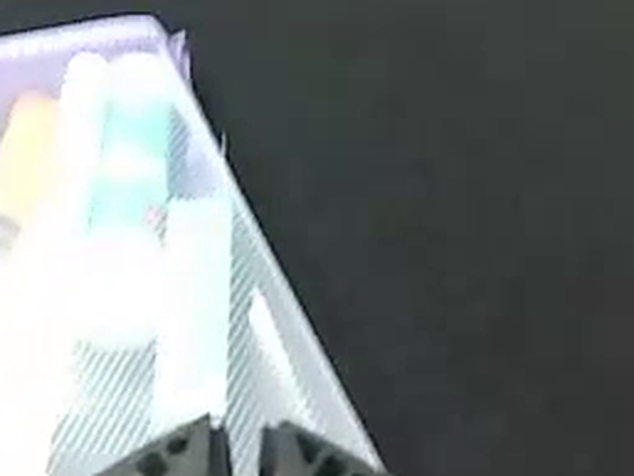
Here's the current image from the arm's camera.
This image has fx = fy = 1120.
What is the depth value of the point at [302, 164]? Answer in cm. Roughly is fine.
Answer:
29 cm.
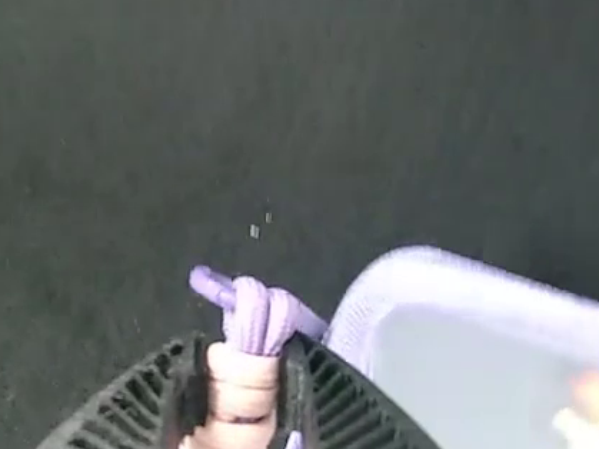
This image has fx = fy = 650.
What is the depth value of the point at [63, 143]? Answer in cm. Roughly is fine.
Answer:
30 cm.
